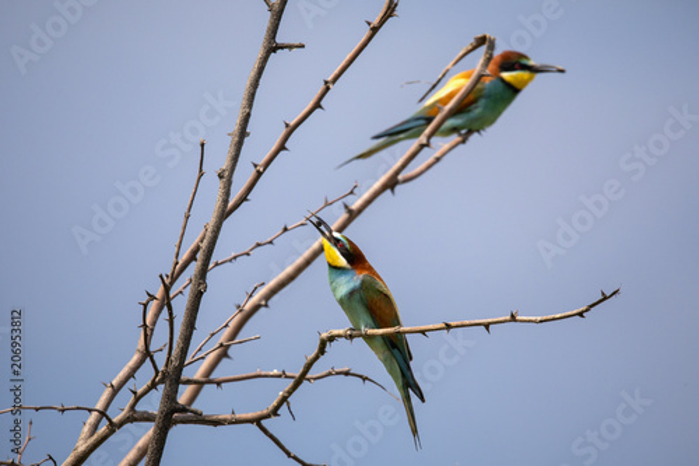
### What's the depth to the bare tree branch near (337,227) in centimetres? Tell me briefly.
Somewhere near 113 centimetres.

